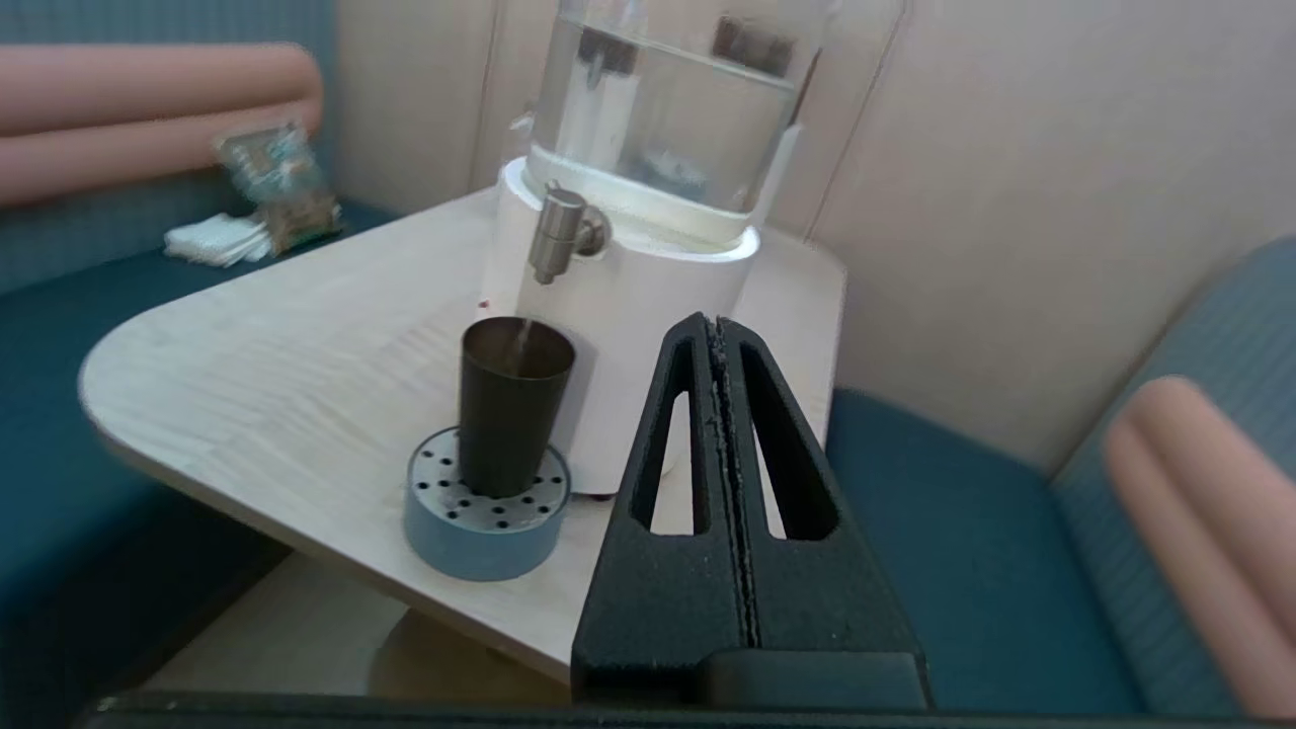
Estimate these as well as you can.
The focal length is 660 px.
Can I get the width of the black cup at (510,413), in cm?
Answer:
6.6cm wide.
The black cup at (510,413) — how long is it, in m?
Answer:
Around 0.131m, longest side.
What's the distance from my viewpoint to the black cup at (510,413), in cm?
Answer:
Somewhere near 42.9cm.
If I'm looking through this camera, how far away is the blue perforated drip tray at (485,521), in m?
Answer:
The blue perforated drip tray at (485,521) sits about 0.450m away.
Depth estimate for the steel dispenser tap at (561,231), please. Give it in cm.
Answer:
39.6cm or so.
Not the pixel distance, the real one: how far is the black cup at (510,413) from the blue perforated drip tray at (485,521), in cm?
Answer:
Close to 8.2cm.
